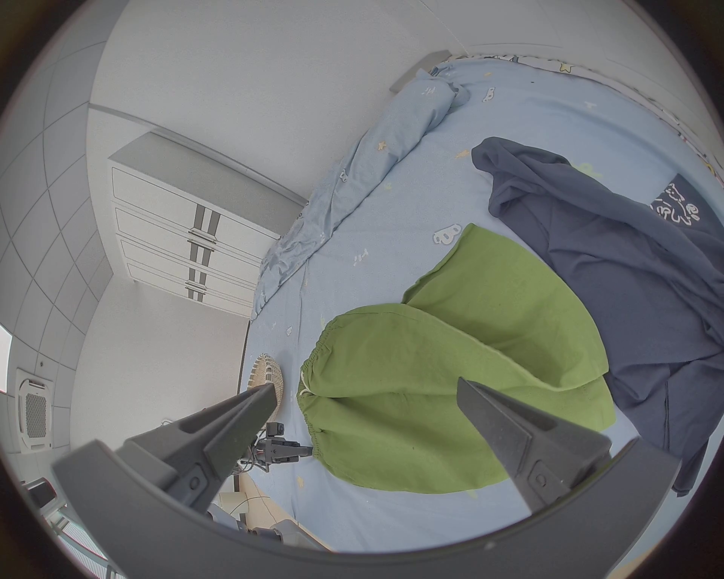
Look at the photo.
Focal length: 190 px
Along the camera's viewing axis, pixel (259,343) is 96cm out.
The depth at pixel (293,210) is 157cm.
The camera is separated from pixel (236,182) by 126cm.
Between pixel (413,418) and pixel (291,244), the one that lies farther from the camera is pixel (291,244).
In camera coordinates, pixel (509,160) has a depth of 19cm.
